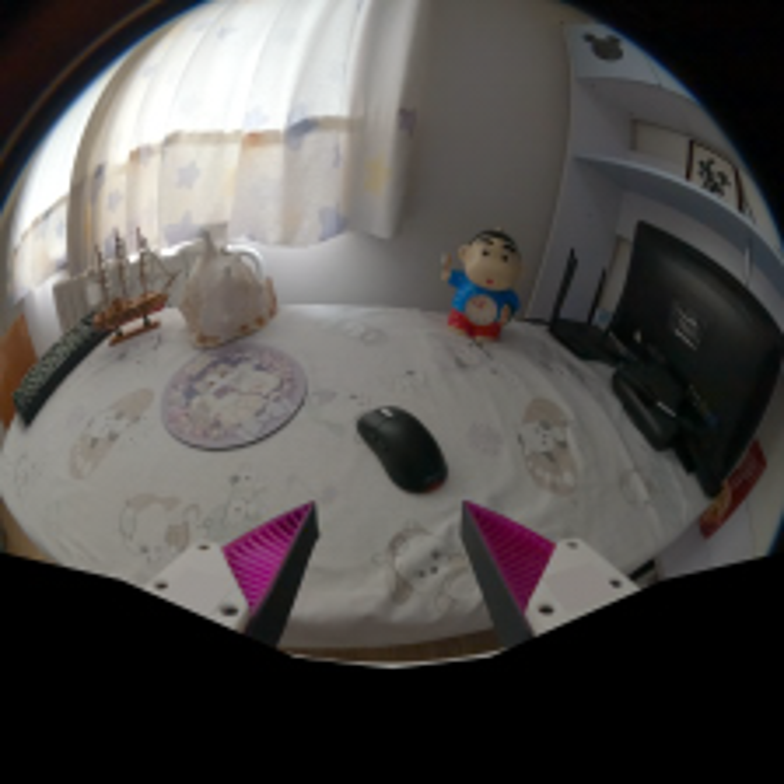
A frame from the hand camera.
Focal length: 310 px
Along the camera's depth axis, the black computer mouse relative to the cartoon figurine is closer.
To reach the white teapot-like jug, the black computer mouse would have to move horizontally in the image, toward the left.
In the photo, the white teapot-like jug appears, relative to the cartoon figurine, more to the left.
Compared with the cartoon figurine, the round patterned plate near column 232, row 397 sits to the left in the photo.
